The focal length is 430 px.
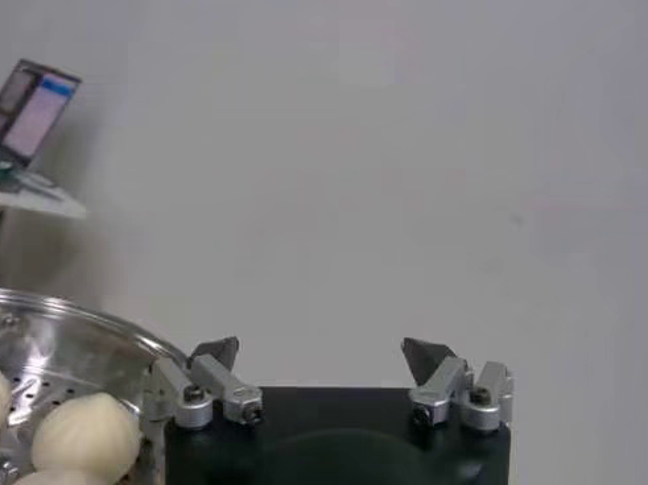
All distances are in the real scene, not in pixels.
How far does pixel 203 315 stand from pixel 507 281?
458 millimetres

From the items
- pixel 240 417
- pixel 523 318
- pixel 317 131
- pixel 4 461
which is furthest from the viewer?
pixel 317 131

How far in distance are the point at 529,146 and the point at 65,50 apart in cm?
125.3

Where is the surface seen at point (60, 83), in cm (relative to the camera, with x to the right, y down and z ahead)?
(-63.5, -38.1, 99.9)

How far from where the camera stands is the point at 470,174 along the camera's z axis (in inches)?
18.55

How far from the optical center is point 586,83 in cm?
42.2

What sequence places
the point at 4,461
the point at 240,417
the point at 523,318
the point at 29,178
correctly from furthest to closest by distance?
1. the point at 29,178
2. the point at 523,318
3. the point at 4,461
4. the point at 240,417

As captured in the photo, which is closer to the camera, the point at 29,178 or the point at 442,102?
the point at 442,102

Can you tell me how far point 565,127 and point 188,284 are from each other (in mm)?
582

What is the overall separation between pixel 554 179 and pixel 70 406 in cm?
47.1

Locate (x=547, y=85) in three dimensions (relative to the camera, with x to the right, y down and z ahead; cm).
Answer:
(22.3, -15.8, 44.3)

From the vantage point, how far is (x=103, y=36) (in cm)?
108.3

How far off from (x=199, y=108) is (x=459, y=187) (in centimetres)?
53.9

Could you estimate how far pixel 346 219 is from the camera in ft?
1.82

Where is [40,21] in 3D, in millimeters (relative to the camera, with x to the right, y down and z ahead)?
(-832, -647, 1215)

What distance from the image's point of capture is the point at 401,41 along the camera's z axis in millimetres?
560

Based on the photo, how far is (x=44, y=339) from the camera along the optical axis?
39.5cm

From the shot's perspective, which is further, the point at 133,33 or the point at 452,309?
the point at 133,33

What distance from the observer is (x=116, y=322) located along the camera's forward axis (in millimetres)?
417

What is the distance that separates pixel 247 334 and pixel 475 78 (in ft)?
1.45

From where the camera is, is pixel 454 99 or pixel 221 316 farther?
pixel 221 316

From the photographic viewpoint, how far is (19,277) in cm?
117.8

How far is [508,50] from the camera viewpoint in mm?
474
